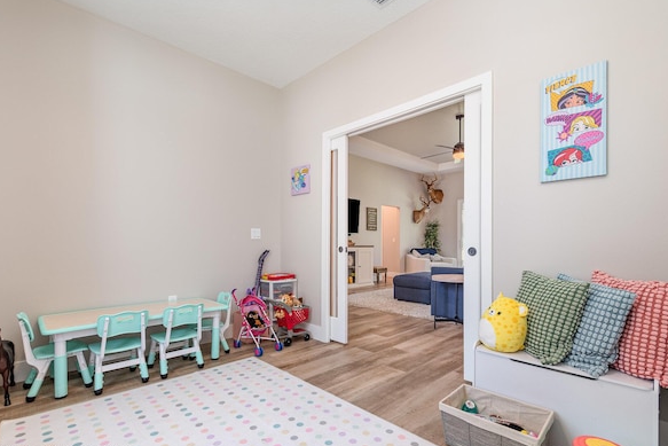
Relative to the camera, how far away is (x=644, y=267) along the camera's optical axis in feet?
5.54

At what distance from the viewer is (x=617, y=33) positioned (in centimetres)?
180

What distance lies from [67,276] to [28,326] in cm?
56

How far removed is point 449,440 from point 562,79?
2150mm

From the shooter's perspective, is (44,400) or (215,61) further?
(215,61)

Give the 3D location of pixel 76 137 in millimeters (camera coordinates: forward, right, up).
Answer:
(2891, -2166, 722)

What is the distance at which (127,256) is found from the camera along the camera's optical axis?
3112mm

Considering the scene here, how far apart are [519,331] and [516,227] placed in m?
0.71

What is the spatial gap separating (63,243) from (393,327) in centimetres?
345

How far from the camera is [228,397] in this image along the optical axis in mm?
2265

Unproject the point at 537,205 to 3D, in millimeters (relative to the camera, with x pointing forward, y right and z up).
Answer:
(2065, 1280, 107)

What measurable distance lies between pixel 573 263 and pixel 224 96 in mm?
3622

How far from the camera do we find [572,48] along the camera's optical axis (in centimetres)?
197

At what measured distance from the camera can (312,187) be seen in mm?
3775

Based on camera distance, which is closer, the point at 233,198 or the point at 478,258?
the point at 478,258

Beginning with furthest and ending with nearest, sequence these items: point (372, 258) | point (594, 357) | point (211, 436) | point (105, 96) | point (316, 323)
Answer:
point (372, 258) > point (316, 323) > point (105, 96) > point (211, 436) > point (594, 357)

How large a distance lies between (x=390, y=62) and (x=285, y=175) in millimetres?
1798

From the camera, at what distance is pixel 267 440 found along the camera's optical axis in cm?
176

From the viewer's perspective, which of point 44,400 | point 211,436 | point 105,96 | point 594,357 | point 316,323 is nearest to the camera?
point 594,357

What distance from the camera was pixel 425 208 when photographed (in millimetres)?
9211

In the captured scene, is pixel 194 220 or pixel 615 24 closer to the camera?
pixel 615 24

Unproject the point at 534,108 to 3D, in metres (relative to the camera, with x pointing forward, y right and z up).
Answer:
(2.11, 1.28, 0.73)

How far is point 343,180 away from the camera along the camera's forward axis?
357 centimetres
